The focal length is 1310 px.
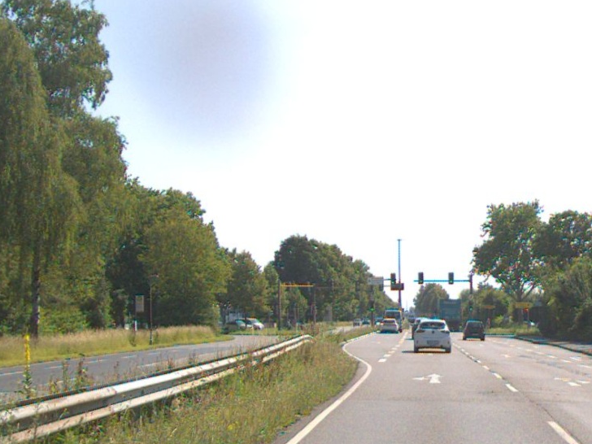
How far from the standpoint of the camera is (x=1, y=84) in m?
56.7

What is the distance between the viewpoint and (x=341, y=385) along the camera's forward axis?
30.2 m

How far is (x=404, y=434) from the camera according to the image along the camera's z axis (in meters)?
17.9

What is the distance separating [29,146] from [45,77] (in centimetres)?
1214

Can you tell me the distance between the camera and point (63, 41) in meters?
70.2

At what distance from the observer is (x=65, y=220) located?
59343 millimetres

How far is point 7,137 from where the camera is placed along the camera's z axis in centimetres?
5675

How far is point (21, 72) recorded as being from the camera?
57.4m

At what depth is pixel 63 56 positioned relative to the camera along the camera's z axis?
72092mm

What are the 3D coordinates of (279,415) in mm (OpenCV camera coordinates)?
(-234, 2578, 18418)

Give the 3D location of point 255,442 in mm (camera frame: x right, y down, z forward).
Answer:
(-464, 2445, 15278)

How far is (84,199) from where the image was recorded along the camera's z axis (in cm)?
6885

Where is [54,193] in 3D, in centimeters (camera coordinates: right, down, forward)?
(-1051, -113, 5936)
